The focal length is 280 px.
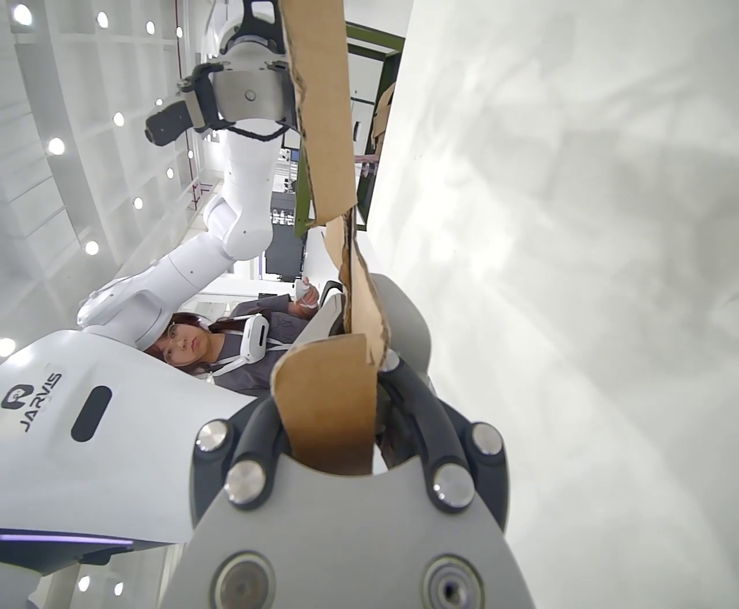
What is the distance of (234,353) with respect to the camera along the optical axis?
96.8 centimetres

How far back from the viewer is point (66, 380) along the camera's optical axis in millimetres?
311

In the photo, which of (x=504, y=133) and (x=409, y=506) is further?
(x=504, y=133)

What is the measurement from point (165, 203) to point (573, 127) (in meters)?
7.43

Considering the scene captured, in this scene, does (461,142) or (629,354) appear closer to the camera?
(629,354)

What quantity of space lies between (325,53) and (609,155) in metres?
0.22

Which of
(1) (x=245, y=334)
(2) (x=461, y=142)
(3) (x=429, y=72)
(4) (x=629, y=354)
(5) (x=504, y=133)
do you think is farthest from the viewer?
(1) (x=245, y=334)

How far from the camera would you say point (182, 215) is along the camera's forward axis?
6352 millimetres

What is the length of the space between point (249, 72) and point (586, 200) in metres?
0.28

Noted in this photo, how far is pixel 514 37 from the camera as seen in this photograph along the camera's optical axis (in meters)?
0.25

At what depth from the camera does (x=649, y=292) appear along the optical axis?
6.02 inches

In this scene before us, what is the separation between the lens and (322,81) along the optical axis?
0.07m

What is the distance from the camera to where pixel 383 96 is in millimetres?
1014

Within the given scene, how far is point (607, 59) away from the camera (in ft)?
0.56

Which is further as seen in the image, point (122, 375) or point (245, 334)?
point (245, 334)

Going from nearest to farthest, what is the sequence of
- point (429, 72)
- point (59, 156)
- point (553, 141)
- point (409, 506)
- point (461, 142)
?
point (409, 506) → point (553, 141) → point (461, 142) → point (429, 72) → point (59, 156)

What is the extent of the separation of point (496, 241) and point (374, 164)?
38.84 inches

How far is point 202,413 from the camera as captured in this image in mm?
396

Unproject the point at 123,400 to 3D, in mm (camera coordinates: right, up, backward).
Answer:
(-304, -137, -345)

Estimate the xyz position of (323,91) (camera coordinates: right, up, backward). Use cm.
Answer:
(-0.9, 5.5, -7.2)

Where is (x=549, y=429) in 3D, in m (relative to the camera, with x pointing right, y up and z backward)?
(0.161, -0.112, -0.219)

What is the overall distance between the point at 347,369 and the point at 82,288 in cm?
601.2

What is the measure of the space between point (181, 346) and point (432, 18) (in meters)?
1.07
